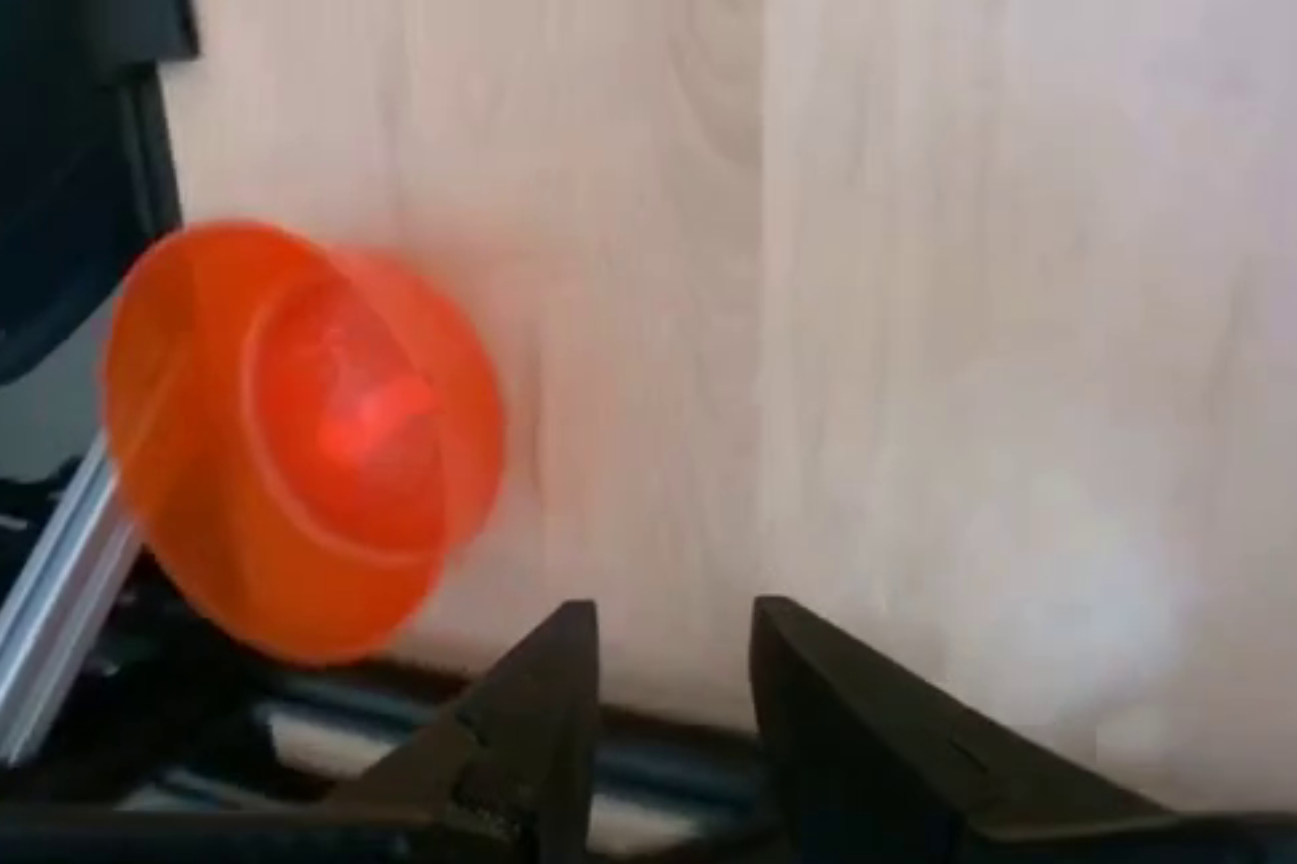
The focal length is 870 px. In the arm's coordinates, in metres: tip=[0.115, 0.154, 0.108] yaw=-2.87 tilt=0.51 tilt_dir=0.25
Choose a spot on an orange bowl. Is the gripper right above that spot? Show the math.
Orange bowl: pixel (300, 437)
Spot straight below the gripper: (869, 418)
Gap right in the image ≈ -0.180 m
Gap up in the image ≈ -0.028 m
Image right, in the arm's axes = (cos(yaw), sin(yaw)) = (cos(-2.87), sin(-2.87)) = (-0.963, -0.268)
Image up, in the arm's axes = (-sin(yaw), cos(yaw)) = (0.268, -0.963)
Move = gap right × image right + gap up × image up = -0.180 × (-0.963, -0.268) + (-0.028) × (0.268, -0.963) = (0.166, 0.075) m
New position = tip + move = (0.115, 0.154) + (0.166, 0.075) = (0.281, 0.229) m
Length of the move = √(0.166² + 0.075²) = 0.182 m
Lined up (within 0.02 m)? 0.182 ≥ 0.02, so no
